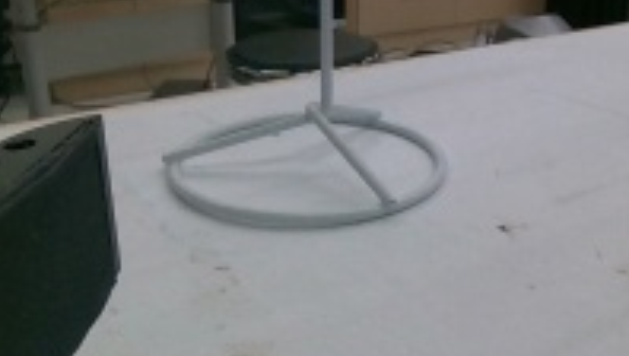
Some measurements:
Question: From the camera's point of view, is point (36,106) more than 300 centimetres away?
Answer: No

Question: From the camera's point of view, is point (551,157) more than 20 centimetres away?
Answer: Yes

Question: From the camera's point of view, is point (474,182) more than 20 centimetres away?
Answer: Yes

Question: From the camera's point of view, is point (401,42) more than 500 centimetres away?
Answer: No

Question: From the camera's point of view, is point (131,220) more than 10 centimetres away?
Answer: Yes

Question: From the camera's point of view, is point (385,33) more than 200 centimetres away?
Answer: Yes

